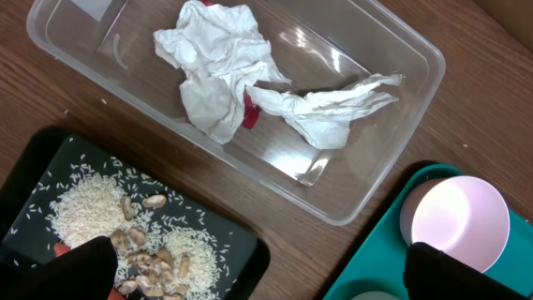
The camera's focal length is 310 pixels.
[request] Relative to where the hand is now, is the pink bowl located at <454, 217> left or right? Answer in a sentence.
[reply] The pink bowl located at <454, 217> is positioned to the gripper's right.
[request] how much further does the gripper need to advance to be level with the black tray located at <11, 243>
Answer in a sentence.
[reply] To be level with the black tray located at <11, 243>, the gripper must still advance 17.7 cm.
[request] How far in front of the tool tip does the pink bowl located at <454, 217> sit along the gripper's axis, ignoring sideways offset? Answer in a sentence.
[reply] Along the gripper's pointing direction, the pink bowl located at <454, 217> lies ahead of the fingertips by 23.3 cm.
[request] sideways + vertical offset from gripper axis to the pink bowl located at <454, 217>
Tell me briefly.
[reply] Go 24.3 cm right and 17.6 cm down.
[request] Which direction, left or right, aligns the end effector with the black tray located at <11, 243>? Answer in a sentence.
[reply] In this image, the black tray located at <11, 243> sits on the gripper's left.
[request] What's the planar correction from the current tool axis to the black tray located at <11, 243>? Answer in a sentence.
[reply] It's 27.3 cm left and 16.7 cm down in the gripper's frame.
